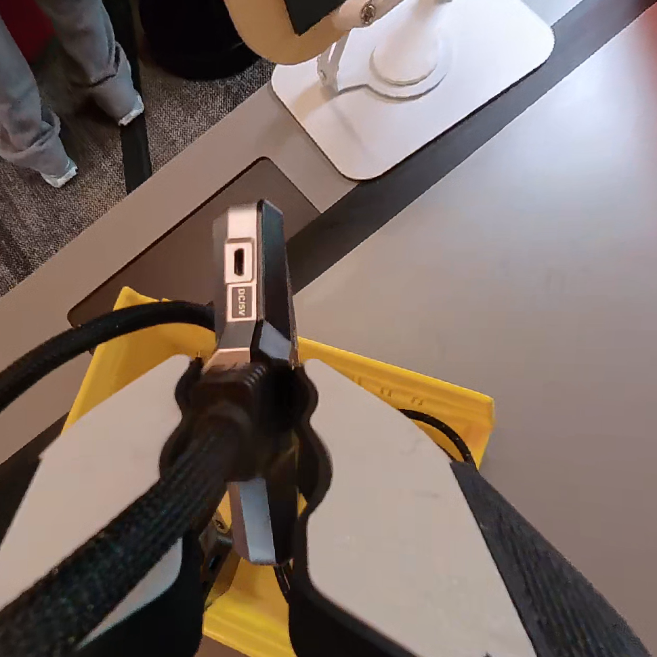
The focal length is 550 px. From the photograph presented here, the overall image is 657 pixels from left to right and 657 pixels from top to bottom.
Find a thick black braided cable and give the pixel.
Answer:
(90, 584)

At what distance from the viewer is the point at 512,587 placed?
0.239 ft

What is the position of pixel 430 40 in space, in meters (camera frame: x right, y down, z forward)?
(0.086, -0.262, 0.578)

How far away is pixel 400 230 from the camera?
52.9 centimetres

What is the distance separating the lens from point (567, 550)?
431 millimetres

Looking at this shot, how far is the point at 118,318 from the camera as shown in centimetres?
15.4

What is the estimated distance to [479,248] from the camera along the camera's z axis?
1.700 feet

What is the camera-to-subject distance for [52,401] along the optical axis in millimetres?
493

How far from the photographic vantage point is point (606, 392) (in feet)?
1.544

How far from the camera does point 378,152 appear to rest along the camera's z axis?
552mm

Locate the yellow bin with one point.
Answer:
[407, 398]
